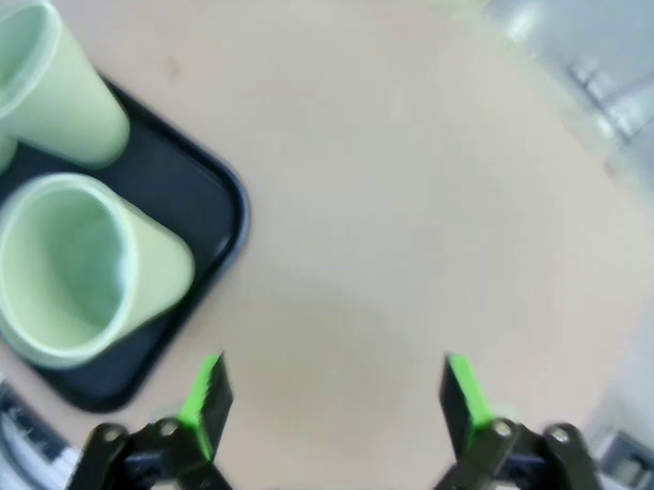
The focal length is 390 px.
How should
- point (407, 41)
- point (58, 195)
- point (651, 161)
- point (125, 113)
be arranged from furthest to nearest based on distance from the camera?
point (651, 161) > point (407, 41) > point (125, 113) > point (58, 195)

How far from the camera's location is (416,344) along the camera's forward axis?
0.33 m

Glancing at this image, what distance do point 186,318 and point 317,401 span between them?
0.434ft

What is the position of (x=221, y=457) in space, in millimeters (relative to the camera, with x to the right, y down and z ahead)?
(-94, 190, 300)

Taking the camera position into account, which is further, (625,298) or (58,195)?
(625,298)

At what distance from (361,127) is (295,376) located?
0.734ft

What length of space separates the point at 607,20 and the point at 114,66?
2163mm

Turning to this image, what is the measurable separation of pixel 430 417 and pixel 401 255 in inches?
6.08

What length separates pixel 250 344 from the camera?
0.31m

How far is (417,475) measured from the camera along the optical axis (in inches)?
12.61

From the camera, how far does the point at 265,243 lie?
1.034 ft

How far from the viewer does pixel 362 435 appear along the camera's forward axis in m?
0.32

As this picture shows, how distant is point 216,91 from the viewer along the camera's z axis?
1.043 ft

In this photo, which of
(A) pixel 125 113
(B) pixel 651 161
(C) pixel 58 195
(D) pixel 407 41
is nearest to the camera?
(C) pixel 58 195

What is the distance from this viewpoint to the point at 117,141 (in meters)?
0.29

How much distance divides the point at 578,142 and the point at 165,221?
1.426ft

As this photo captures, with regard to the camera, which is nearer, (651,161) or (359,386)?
(359,386)

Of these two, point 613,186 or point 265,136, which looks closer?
point 265,136

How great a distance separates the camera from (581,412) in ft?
1.13

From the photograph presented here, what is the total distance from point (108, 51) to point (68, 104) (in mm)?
167

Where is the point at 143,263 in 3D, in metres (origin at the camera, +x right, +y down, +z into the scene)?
(-0.088, 0.008, 0.170)

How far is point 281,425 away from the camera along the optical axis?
30.8cm

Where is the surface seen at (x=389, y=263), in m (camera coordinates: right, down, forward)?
(0.053, 0.015, 0.326)
